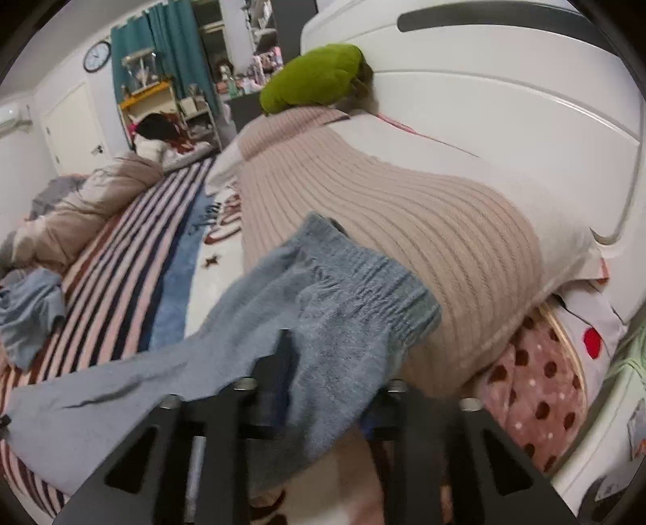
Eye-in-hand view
What's the z-distance of the point at column 283, row 386 from the camera? (in inches)
Answer:
about 3.2 in
What's the z-distance of the point at column 129, row 173 from the camera? (in inches)
Answer:
about 32.0 in
What's the z-distance of the point at column 414, row 366 from the camera? (in inches)
Answer:
about 5.8 in
What's the z-distance of the point at column 422, row 221 from the camera? (in inches)
Answer:
about 7.6 in
What's the z-distance of the point at column 334, row 488 from the camera? (in inches)
Answer:
about 5.5 in
What's the z-distance of the point at column 171, row 253 from the camera? (in inches)
Answer:
about 18.4 in
